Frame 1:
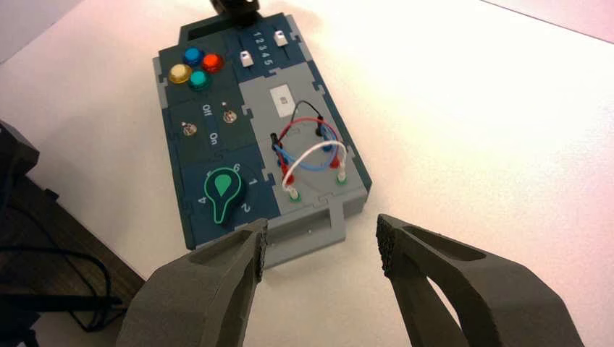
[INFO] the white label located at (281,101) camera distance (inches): 16.1
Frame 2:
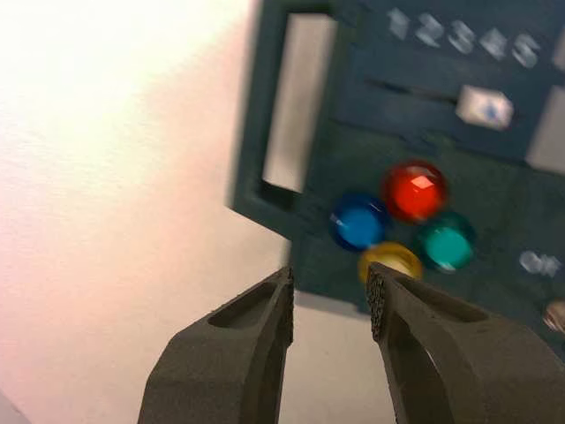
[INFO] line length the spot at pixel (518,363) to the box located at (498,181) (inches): 6.2
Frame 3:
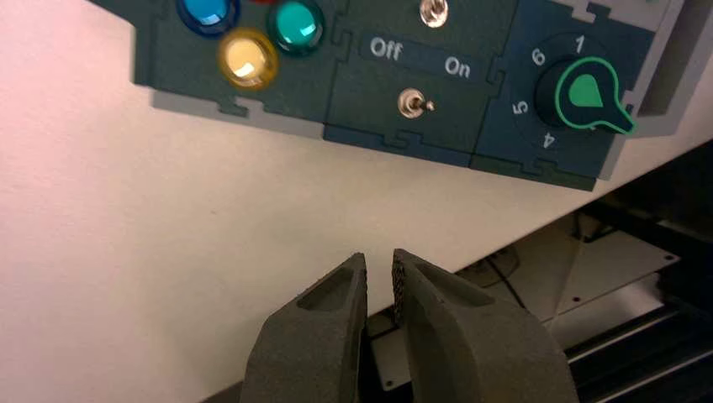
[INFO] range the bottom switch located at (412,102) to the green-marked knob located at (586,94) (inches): 4.2
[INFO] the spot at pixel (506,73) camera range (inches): 9.3
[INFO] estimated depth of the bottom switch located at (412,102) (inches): 9.3
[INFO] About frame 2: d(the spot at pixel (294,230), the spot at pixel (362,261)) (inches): 1.7
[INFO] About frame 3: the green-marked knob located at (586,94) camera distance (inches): 8.9
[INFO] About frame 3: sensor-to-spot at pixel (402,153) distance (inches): 9.8
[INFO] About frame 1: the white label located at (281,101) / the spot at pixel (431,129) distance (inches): 9.1
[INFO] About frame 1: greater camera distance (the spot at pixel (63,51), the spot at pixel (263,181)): spot at pixel (63,51)
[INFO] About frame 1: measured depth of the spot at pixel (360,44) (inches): 21.4
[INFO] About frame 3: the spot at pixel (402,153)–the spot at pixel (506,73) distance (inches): 3.3
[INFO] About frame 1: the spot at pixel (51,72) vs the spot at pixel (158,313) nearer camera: spot at pixel (158,313)
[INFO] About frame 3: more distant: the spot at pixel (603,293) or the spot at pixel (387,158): spot at pixel (603,293)
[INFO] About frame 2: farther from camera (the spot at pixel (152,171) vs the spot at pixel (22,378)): spot at pixel (22,378)
